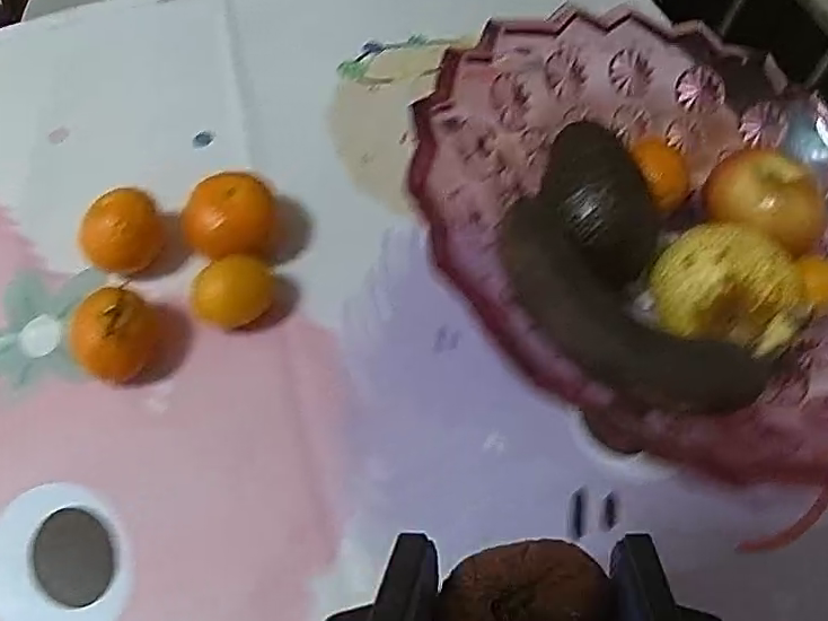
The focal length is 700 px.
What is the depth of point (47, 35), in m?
0.339
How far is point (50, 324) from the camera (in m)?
0.267
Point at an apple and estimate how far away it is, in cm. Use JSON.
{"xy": [757, 189], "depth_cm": 31.9}
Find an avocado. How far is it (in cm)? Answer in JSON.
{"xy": [595, 189], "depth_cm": 29.8}
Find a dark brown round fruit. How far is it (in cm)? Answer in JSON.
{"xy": [519, 612], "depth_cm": 10.9}
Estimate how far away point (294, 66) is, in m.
0.367
